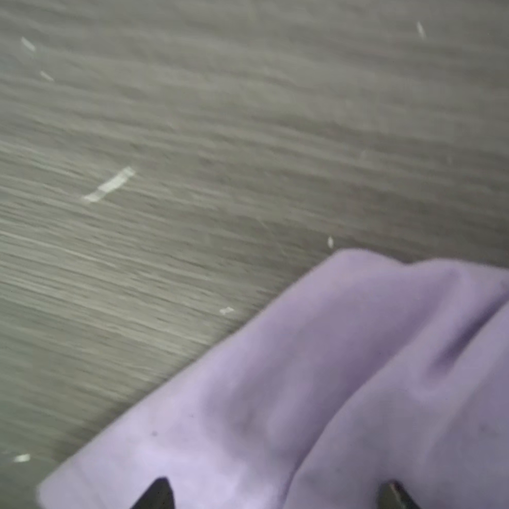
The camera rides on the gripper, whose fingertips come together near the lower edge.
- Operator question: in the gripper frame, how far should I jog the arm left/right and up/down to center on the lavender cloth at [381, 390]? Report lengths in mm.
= right: 30 / up: 23
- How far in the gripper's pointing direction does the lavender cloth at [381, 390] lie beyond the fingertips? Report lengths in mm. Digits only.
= 14
